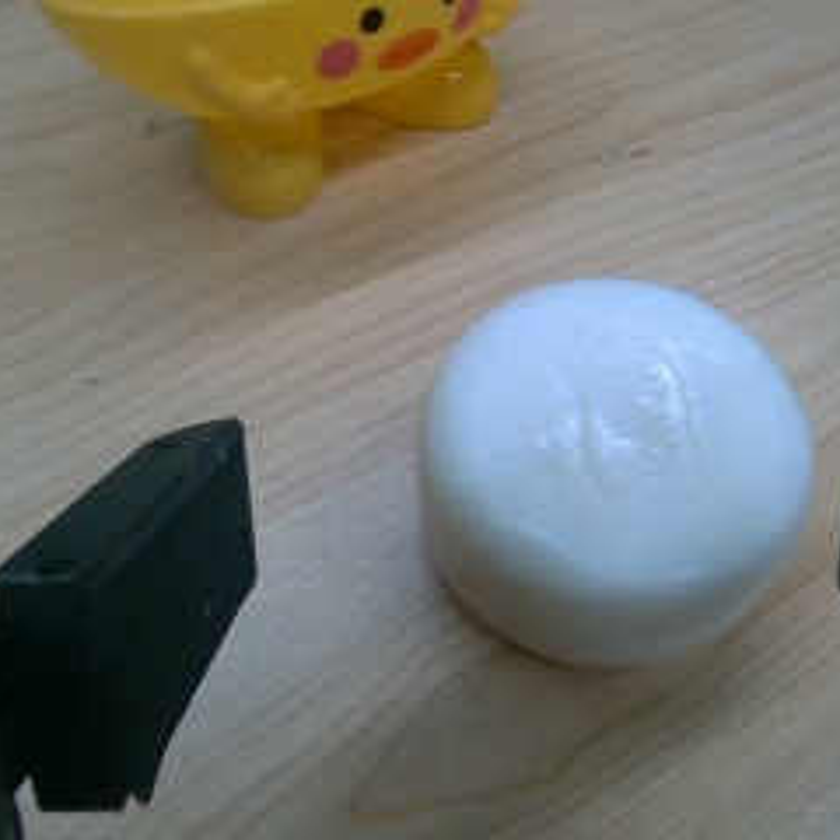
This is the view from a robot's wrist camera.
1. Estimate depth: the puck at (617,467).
11.6 centimetres
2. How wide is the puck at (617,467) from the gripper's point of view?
6.3 centimetres
